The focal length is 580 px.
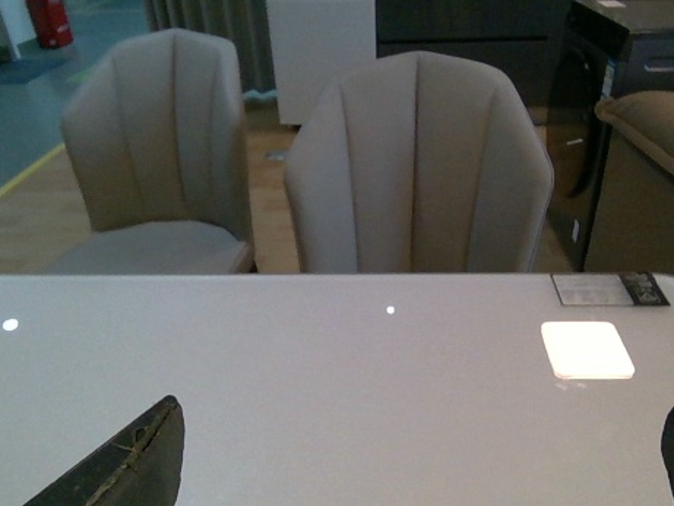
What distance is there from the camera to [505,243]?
3.270ft

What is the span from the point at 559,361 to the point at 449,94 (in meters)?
0.546

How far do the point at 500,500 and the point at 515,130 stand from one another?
0.659 metres

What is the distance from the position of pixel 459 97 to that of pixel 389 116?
0.125 metres

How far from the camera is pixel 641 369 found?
2.046 feet

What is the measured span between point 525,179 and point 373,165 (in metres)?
0.261

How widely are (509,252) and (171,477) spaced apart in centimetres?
95.8

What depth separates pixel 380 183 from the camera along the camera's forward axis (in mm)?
1038

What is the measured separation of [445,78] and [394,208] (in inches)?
9.44

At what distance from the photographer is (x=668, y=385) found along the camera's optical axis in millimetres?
598

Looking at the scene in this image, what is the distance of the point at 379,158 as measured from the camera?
1032 millimetres

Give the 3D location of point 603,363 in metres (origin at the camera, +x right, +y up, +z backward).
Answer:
(0.301, -0.125, -0.634)

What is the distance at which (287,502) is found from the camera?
49.4cm

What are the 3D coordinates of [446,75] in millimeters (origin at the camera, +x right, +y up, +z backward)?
(190, 306, -1013)

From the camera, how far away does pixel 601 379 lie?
61.4cm

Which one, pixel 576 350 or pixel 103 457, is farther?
pixel 576 350

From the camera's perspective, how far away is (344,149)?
3.364 feet

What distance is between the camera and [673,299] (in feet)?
2.443

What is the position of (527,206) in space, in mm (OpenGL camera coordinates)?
(315, 76, -953)

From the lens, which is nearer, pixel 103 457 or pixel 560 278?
pixel 103 457
